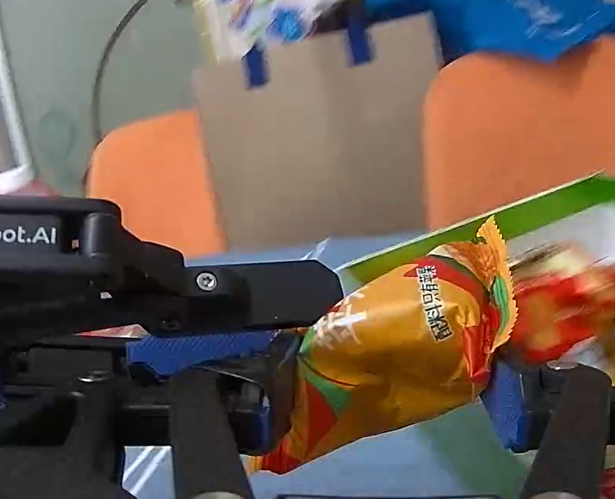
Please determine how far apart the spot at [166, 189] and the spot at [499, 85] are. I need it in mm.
roughly 634 millimetres
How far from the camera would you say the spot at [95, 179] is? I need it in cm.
roughly 114.4 centimetres
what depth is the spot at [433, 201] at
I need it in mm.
roughly 756 millimetres
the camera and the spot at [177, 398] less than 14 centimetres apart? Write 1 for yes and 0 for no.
1
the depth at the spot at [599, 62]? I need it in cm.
roughly 67.0 centimetres
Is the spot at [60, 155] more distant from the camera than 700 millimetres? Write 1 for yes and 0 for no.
1
